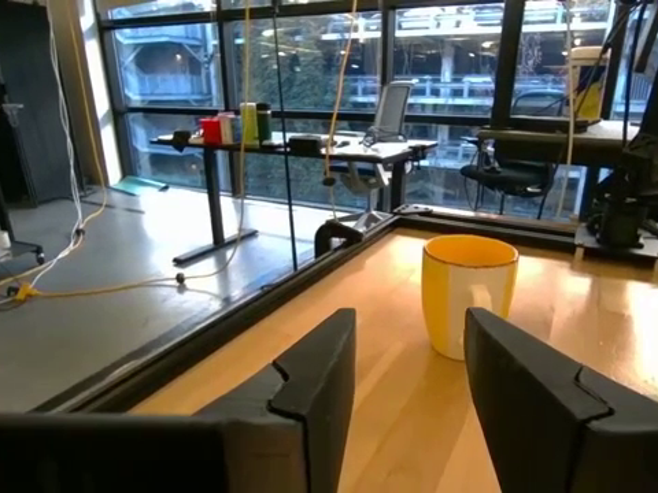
Please identify which of the orange mug at (x=468, y=293) and point (x=285, y=66) is nearest the camera.
the orange mug at (x=468, y=293)
Of the two, point (x=132, y=312) and point (x=454, y=237), which is closest to the camera?
point (x=454, y=237)
Relative to the camera, is point (x=492, y=117) farther off than point (x=544, y=449)? (yes/no)
yes
How far away from the viewer does point (x=50, y=303) sit?
approx. 2.47 m
Are the camera and point (x=413, y=30) separated by more than 7.5 m? (yes/no)
no
Between point (x=492, y=117) and the orange mug at (x=468, y=293), how far is it?
approx. 0.96 m
